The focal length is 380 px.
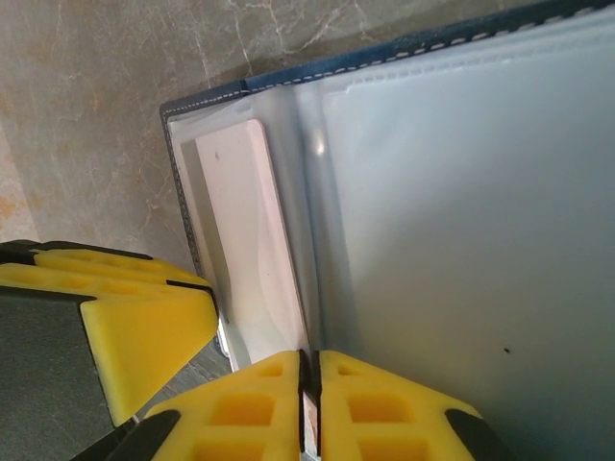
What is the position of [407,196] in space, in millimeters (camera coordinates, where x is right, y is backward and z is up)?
(19, -73, 6)

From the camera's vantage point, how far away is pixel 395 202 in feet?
0.247

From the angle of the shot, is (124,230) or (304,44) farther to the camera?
(124,230)

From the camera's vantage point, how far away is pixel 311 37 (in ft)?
0.272

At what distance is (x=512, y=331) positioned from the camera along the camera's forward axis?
0.067m

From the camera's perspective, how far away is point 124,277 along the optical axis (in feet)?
0.413

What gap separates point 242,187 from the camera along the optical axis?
0.332ft

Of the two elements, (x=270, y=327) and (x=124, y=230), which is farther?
(x=124, y=230)

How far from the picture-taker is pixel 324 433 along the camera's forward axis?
0.198 ft

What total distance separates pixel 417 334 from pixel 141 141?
145mm

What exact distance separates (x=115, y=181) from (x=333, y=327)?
0.553 ft

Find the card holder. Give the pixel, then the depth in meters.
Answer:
(462, 240), 0.068 meters

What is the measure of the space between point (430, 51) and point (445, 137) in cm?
1.5

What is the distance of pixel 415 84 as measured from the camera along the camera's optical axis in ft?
0.215

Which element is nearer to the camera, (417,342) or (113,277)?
(417,342)

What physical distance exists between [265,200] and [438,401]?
0.057m

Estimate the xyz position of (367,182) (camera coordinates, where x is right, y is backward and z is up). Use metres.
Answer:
(0.012, -0.079, 0.009)

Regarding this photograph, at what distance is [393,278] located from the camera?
0.267 feet
